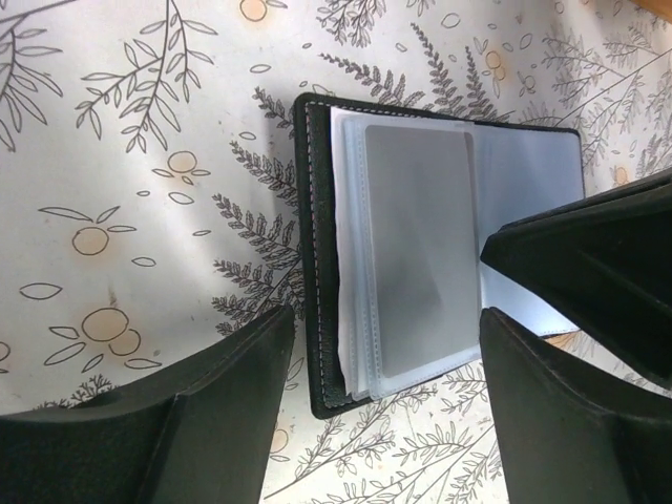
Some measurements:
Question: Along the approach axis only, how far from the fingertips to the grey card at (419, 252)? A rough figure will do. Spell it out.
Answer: Two centimetres

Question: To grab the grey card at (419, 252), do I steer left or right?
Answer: Right

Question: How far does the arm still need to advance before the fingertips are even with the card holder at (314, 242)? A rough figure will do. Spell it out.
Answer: One centimetre

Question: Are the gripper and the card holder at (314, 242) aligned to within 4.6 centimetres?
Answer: Yep

